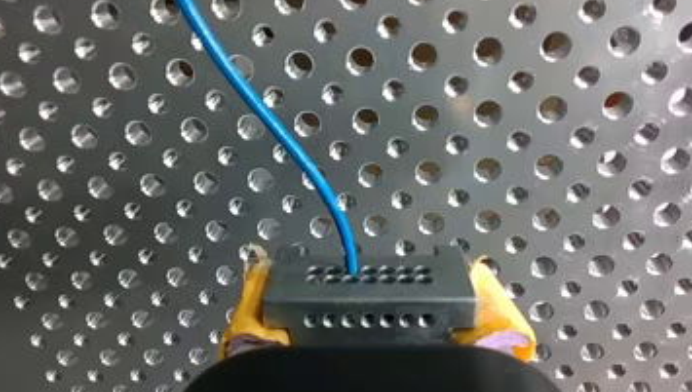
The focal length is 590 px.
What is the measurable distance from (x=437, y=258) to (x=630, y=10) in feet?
0.338

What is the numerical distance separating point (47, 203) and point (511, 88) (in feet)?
0.571

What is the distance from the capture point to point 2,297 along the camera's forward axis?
9.77 inches

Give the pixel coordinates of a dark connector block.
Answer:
(369, 297)

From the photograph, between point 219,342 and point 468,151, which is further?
point 219,342

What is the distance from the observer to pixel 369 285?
0.122m

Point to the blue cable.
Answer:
(256, 108)

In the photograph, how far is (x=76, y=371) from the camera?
262 mm

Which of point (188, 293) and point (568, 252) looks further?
point (188, 293)

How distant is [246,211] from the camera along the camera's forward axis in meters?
0.219

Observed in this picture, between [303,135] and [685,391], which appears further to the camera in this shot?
[685,391]

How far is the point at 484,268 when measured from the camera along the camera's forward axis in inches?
5.41

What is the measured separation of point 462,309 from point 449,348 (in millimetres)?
30

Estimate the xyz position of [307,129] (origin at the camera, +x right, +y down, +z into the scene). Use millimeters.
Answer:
(-14, -23, 205)

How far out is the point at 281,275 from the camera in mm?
127

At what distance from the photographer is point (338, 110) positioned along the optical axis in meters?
0.197

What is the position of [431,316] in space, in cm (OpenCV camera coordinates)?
(1.8, 2.5, 12.0)

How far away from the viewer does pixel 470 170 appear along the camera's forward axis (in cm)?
20.0
